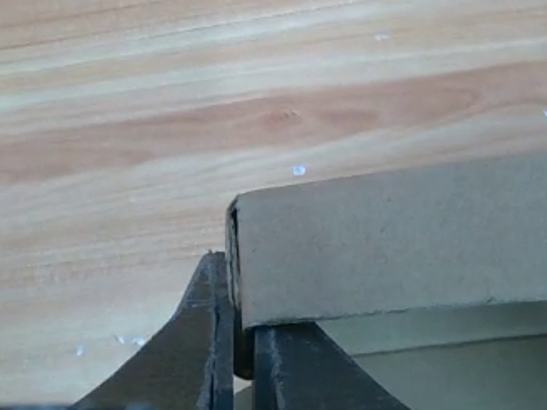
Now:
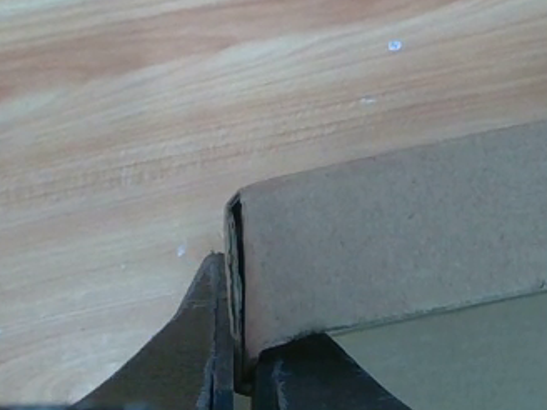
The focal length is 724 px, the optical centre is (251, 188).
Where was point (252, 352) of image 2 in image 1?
on the gripper
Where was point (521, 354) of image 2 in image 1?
out of view
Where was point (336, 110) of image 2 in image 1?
hidden
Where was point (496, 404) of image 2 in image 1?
out of view
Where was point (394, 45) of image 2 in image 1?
[299, 170]
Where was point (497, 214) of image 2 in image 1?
moved
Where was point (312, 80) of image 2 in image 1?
[219, 198]
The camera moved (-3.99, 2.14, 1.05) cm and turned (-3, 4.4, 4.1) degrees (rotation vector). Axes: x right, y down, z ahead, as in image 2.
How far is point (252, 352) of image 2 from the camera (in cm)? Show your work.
Match in image 1: it moves with the camera, so can't triangulate
Depth by eye ~ 9.4 cm
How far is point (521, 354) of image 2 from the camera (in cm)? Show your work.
Match in image 1: out of view, so can't triangulate
Depth by eye ~ 16.9 cm
